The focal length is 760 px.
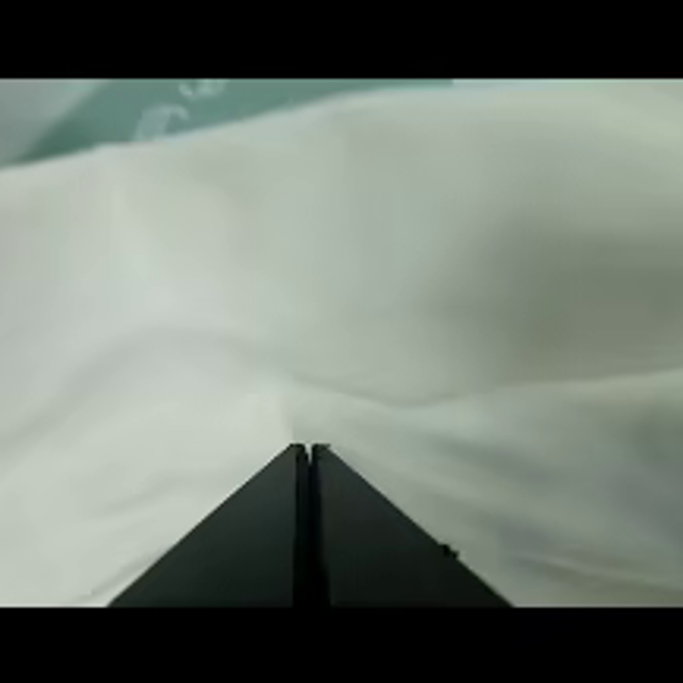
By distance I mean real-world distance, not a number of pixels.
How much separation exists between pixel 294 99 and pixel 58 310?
115 millimetres

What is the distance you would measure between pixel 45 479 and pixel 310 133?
153mm

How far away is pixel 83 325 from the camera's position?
0.779 feet

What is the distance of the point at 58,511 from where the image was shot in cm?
24.3

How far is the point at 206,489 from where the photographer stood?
0.27 m

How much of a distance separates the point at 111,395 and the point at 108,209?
0.198 ft

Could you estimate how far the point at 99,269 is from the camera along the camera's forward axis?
23.7 centimetres

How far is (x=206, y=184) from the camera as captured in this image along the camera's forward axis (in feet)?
0.85

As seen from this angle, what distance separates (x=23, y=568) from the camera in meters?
0.24

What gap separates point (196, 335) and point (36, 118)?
0.282ft

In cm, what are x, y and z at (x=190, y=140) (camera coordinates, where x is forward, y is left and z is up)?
(25.3, 5.1, 6.7)

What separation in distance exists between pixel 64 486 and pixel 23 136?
11.0 centimetres

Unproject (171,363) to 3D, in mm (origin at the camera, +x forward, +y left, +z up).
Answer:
(260, 59, -8)

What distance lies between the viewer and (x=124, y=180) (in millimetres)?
240

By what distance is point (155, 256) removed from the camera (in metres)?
0.25

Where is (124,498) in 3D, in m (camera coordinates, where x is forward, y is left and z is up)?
(0.257, 0.075, -0.054)

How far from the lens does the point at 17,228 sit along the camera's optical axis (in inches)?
8.61

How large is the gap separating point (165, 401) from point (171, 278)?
0.04m
